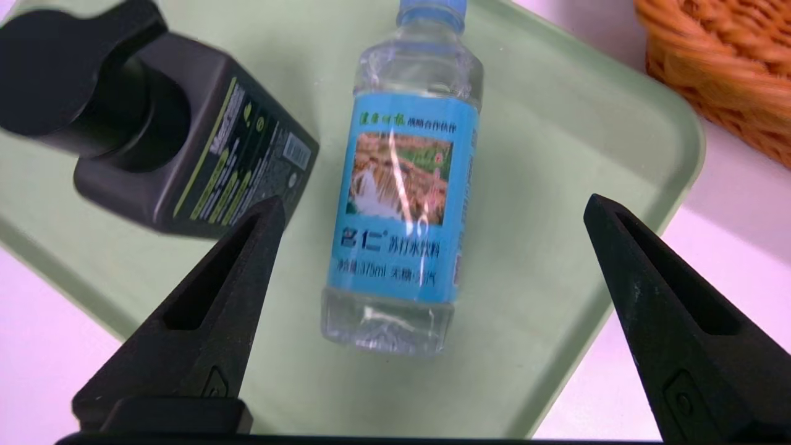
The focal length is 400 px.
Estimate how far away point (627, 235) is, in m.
0.097
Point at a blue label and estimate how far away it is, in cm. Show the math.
Location: (413, 135)
Endpoints: (390, 296), (417, 96)
Size in pixels = √((417 - 390)² + (296 - 96)²) = 202 px
True size ≈ 8.1 cm
Depth = focal length · true size / size in pixels = 400 · 8.1 / 202 = 16.0 cm
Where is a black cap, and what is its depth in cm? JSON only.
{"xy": [89, 101], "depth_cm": 9.1}
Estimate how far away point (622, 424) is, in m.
0.201
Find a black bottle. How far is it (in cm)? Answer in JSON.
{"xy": [130, 96], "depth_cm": 10.0}
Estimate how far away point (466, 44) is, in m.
0.225
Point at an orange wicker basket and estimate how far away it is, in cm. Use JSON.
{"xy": [718, 57], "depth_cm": 13.3}
